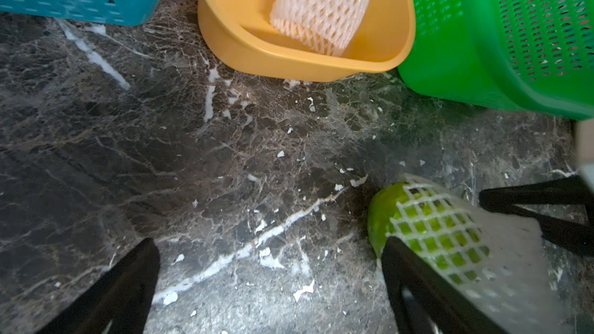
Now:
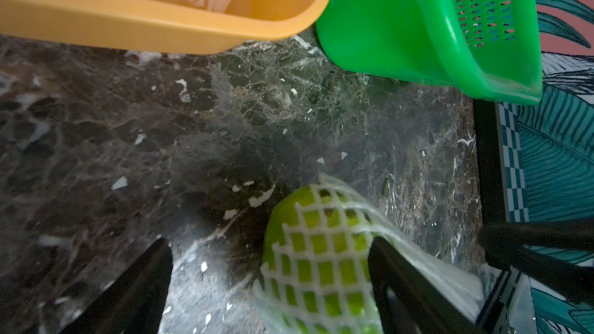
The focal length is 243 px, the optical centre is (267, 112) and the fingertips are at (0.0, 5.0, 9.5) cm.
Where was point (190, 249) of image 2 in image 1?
[315, 203]
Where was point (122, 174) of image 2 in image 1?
[282, 149]
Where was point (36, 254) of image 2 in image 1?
[247, 183]
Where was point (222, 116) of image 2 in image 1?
[333, 121]
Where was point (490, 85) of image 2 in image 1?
[545, 102]
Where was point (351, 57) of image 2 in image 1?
[426, 85]
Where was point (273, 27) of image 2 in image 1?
[374, 65]
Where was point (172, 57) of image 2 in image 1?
[305, 84]
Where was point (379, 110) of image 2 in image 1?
[454, 130]
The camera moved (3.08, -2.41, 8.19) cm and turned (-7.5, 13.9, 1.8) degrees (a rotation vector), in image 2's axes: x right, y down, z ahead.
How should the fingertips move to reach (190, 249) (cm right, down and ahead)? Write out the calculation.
Same point in image 1: (315, 203)
Lens distortion: small
Corrected for the turn = (315, 203) rotated by (7.5, -13.9, -1.8) degrees = (257, 166)
Parallax in y = 166 - 249 = -83 px
Pixels from centre = 166 - 112 = 54 px
Depth = (focal length · move down - pixels from centre · move ahead) / parallax = (243 · (-2.41) - 54 · 8.19) / (-83) = (-585.63 - 442.26) / (-83) = -1027.89 / (-83) = 12.4 cm
Right of the camera ≈ -4.0 cm
Down from the camera ≈ 6.5 cm
Offset = (right, down, depth) - fingertips = (-4.0, 6.5, 12.4) - (0.0, 5.0, 9.5) = (-4.0, 1.5, 2.9) cm
If I closed now, would that point be between the fingertips? no
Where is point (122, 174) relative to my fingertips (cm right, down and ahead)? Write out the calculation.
Same point in image 1: (282, 149)
Lens distortion: small
Corrected for the turn = (282, 149) rotated by (7.5, -13.9, -1.8) degrees = (223, 117)
Parallax in x = 223 - 122 = 101 px
Pixels from centre = 223 - 267 = -44 px
Depth = (focal length · move right - pixels from centre · move ahead) / parallax = (243 · 3.08 - (-44) · 8.19) / 101 = (748.44 - (-360.36)) / 101 = 1108.8 / 101 = 11.0 cm
Right of the camera ≈ -6.6 cm
Down from the camera ≈ 2.6 cm
Offset = (right, down, depth) - fingertips = (-6.6, 2.6, 11.0) - (0.0, 5.0, 9.5) = (-6.6, -2.4, 1.5) cm
If I closed now, would that point be between the fingertips? no
